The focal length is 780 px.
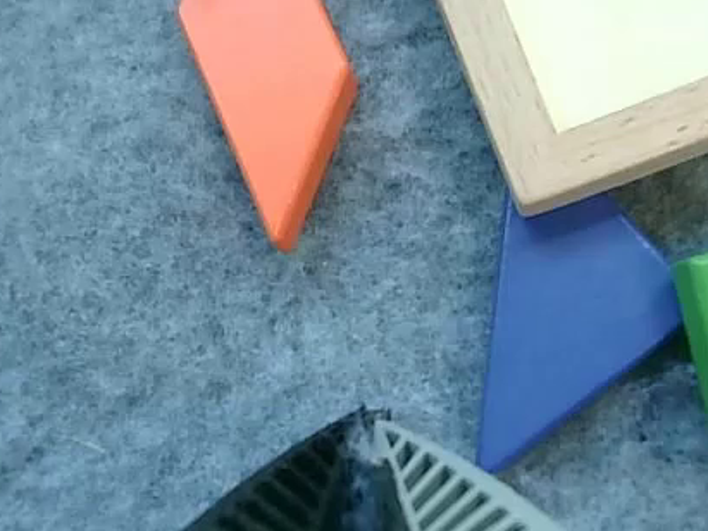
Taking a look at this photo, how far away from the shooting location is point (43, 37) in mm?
170

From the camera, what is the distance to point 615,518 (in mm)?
124

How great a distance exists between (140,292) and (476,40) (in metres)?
0.078

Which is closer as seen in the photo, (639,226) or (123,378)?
(639,226)

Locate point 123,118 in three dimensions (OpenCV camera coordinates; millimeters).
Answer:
(-46, -29, 162)

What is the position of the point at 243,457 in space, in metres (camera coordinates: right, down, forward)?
(-0.020, 0.035, 0.143)

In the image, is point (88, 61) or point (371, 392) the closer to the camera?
point (371, 392)

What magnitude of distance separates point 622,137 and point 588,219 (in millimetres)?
14

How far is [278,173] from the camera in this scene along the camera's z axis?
13.5 centimetres

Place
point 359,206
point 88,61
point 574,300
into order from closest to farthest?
point 574,300
point 359,206
point 88,61

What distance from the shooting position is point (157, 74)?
162 mm

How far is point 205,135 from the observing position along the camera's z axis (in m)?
0.157

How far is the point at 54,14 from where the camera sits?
170 mm

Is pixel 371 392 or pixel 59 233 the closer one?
pixel 371 392

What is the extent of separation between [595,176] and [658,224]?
0.023 metres

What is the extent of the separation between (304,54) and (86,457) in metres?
0.085

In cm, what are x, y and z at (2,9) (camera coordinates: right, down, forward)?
(-7.3, -5.3, 17.4)

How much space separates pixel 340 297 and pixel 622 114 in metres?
0.058

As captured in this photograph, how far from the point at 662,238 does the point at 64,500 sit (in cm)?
12.0

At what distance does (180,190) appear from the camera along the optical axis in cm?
15.6

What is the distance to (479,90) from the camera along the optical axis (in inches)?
4.97

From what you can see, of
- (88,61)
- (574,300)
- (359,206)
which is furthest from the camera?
(88,61)

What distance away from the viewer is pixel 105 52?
0.166m
